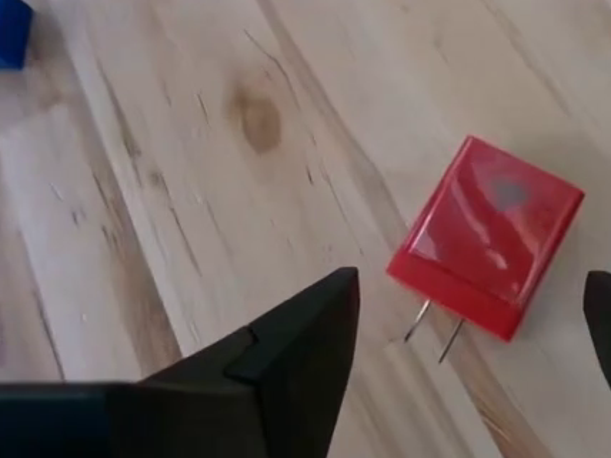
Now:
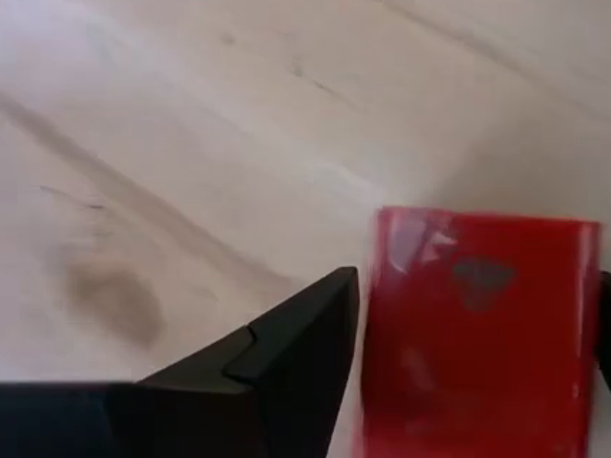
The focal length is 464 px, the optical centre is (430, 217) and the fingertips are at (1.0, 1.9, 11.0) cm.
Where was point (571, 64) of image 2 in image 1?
[593, 115]
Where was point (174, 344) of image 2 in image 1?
[278, 159]
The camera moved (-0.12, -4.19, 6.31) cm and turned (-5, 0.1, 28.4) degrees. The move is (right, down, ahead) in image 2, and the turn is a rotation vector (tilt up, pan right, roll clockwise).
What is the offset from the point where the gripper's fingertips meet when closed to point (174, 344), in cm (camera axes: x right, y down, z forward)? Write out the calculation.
Match in image 1: (278, 159)
Lens distortion: small
Without the rotation = (278, 159) rotated by (5, -0.1, -28.4) degrees = (257, 200)
Disparity in y = 200 - 344 = -144 px
Pixels from centre = 200 - 217 = -17 px
Depth = (focal length * move down - pixels from centre * move ahead) / disparity = (464 * (-4.19) - (-17) * 6.31) / (-144) = (-1944.16 - (-107.27)) / (-144) = -1836.89 / (-144) = 12.8 cm
Right of the camera = (x - centre x) * depth / focal length = (174 - 430) * 12.8 / 464 = -7.1 cm
Down from the camera = (y - centre y) * depth / focal length = (344 - 217) * 12.8 / 464 = 3.5 cm
From the fingertips = (right, down, depth) - fingertips = (-7.1, 3.5, 12.8) - (1.0, 1.9, 11.0) = (-8.1, 1.6, 1.8) cm
Between the fingers? no
